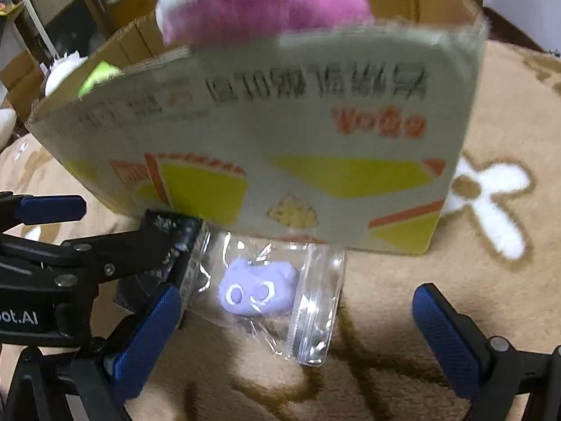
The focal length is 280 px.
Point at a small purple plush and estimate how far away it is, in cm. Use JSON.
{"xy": [249, 289], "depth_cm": 12.3}
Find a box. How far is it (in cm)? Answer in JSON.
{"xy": [332, 135], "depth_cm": 7.5}
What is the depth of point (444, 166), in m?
0.073
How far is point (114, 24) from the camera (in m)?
1.014
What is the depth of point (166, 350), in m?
0.124
